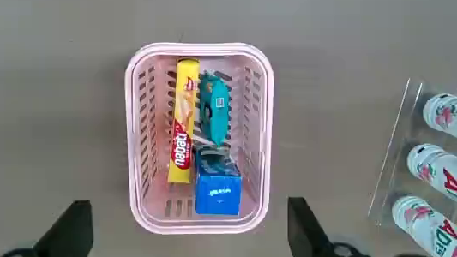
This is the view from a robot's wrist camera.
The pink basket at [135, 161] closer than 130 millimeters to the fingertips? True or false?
False
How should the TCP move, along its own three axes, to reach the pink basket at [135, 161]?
Left 99 millimeters, then down 88 millimeters, then forward 298 millimeters
